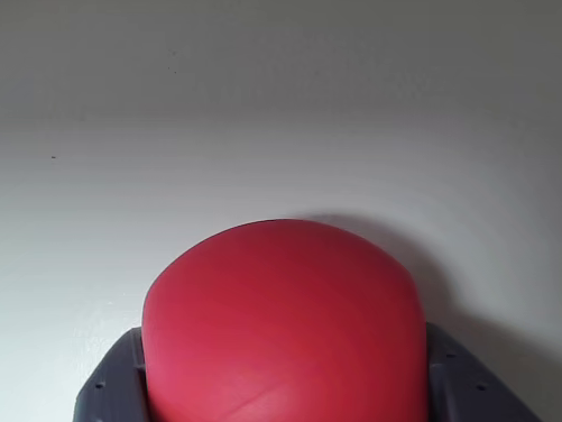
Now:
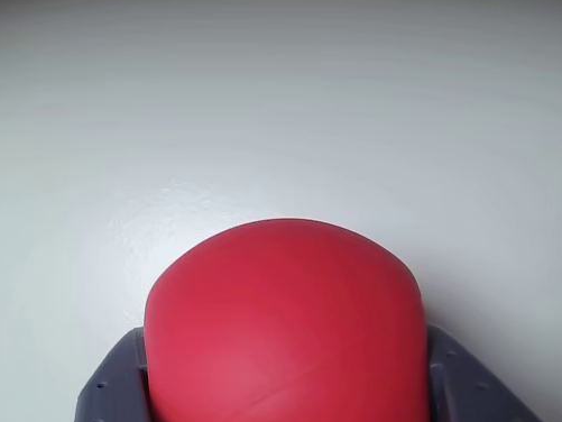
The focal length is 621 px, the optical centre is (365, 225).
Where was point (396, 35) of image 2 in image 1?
[431, 190]
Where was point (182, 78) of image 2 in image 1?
[128, 249]
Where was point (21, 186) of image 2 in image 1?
out of view
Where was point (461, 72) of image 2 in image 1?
[522, 249]
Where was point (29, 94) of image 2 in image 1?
out of view
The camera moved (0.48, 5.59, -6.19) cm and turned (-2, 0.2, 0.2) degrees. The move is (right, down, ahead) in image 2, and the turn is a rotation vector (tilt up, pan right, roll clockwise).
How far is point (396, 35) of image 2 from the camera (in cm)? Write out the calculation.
In image 1: (431, 190)
Lens distortion: too large to triangulate
Depth by eye: about 21.9 cm
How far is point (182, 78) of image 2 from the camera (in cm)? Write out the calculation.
In image 1: (128, 249)
Lens distortion: too large to triangulate
Depth by eye: about 21.4 cm
